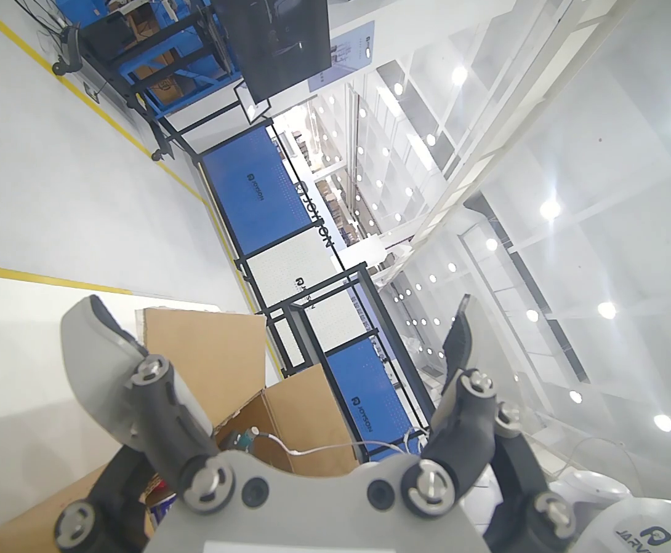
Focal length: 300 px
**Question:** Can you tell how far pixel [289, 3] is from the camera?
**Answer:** 7.3 ft

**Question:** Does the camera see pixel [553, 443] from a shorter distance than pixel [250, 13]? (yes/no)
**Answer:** no

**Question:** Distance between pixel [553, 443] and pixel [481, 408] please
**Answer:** 25.4 ft

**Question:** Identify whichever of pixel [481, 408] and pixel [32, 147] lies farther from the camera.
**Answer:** pixel [32, 147]

